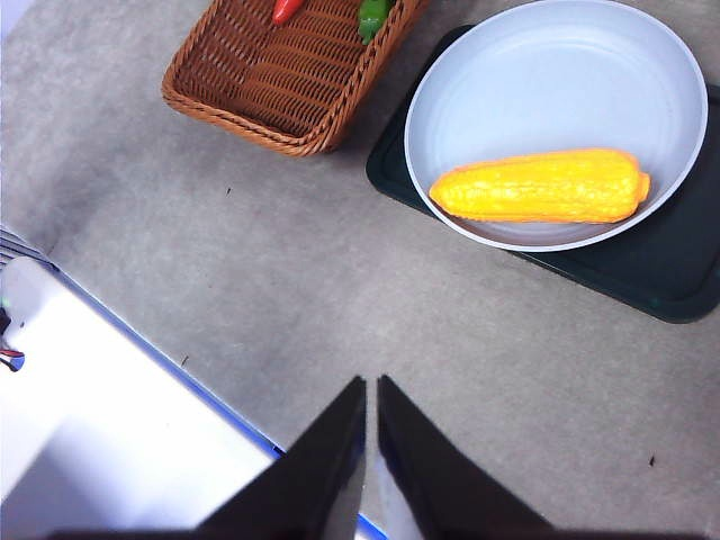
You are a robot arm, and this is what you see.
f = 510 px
[request] Moving the yellow-orange corn the greatest distance sideways to touch a side border, which border, left or right, would it touch?
[reply] left
[request] The yellow-orange corn sits toward which compass direction, east or west, if this photo was taken with the camera level and looking north?
[reply] east
